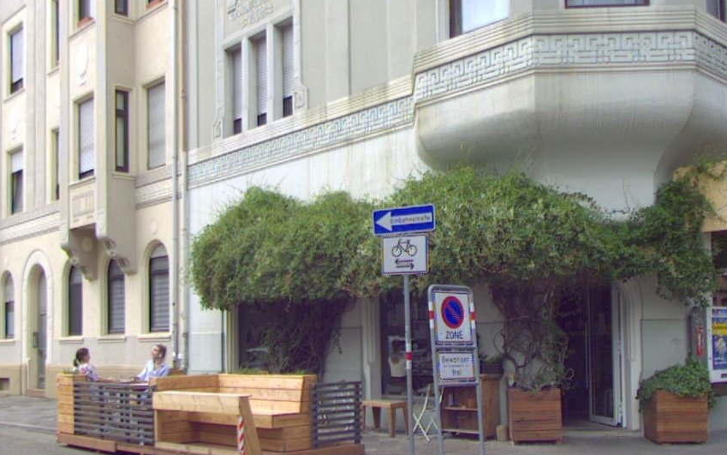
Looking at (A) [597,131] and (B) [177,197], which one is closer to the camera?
(A) [597,131]

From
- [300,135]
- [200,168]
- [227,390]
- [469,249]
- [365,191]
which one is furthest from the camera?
[200,168]

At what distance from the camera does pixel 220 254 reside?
14643mm

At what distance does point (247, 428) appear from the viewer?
9.54 m

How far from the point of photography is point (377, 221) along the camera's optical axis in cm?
991

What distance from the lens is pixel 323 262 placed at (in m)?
13.3

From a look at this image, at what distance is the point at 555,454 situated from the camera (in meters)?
10.3

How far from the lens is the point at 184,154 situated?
18.5 m

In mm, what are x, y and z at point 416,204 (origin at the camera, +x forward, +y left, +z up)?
(10083, -609, 255)

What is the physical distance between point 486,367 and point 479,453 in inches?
72.6

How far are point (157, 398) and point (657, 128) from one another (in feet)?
24.1

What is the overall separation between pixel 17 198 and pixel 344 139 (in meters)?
15.8

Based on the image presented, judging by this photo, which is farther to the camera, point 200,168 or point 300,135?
point 200,168

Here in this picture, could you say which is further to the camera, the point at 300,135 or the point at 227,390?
the point at 300,135

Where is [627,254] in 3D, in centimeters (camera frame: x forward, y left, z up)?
(1131, -344, -35)

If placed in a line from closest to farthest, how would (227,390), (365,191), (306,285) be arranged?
(227,390) < (306,285) < (365,191)

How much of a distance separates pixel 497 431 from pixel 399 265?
3112 millimetres

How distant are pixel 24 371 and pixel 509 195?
60.0ft

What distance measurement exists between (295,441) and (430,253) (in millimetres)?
2787

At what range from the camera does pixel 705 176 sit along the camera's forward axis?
1151 cm

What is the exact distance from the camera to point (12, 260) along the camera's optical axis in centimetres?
2558

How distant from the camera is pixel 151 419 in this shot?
11143mm

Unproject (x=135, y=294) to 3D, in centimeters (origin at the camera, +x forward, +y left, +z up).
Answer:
(1996, 543, -153)
